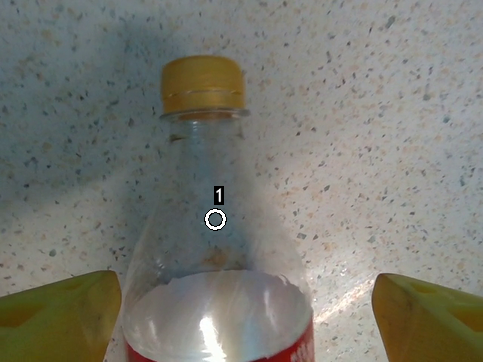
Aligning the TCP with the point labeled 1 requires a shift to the left.
